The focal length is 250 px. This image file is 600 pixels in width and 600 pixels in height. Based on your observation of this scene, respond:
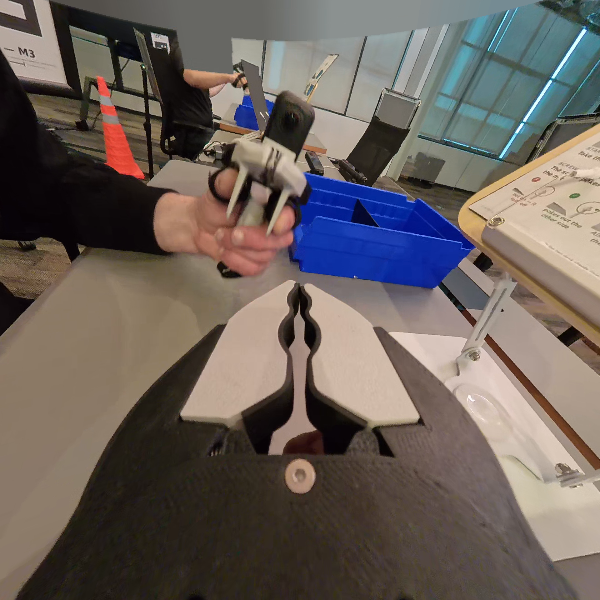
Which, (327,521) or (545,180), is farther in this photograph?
(545,180)

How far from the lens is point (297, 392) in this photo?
0.253 m

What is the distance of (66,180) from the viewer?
12.11 inches

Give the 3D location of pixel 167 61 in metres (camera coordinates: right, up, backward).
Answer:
(-0.911, 1.646, -1.737)

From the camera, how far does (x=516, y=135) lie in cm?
484.3

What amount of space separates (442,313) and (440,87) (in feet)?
18.680

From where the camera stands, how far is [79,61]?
11.780 feet

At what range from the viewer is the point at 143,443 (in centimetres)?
5.9

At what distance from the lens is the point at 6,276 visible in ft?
4.063

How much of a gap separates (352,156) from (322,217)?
1.378m

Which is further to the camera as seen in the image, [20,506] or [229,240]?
[229,240]

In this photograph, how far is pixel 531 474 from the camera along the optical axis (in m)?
0.239

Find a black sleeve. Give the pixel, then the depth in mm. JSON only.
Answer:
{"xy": [81, 207], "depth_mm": 313}

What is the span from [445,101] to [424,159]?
2.956ft

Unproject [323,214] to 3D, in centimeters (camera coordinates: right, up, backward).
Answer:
(5.1, 18.7, -54.9)

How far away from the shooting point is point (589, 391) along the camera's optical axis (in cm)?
35.8

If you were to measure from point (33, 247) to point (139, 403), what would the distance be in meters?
1.991

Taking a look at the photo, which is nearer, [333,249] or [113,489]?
[113,489]
